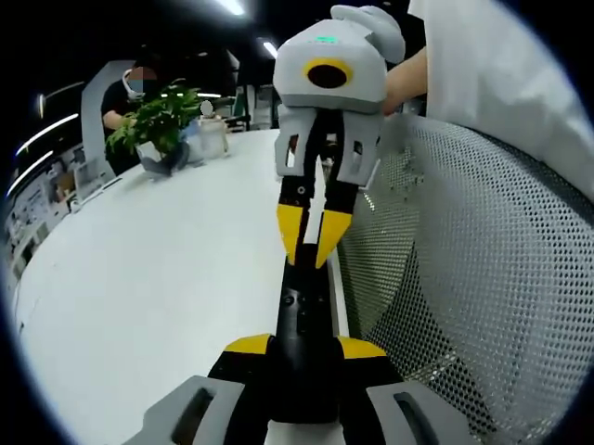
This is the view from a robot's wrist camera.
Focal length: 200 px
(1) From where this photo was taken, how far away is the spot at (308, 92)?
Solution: 10.4 centimetres.
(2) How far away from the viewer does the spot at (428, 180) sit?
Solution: 16.2 centimetres.
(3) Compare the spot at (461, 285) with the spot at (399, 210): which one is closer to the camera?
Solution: The spot at (461, 285).
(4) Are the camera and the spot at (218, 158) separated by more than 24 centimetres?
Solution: Yes.
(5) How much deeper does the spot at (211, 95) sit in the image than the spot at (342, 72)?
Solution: 349.5 centimetres.
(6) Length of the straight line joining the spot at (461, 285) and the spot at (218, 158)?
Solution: 68.3 centimetres.
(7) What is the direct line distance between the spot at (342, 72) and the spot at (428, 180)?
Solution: 13.3 centimetres.
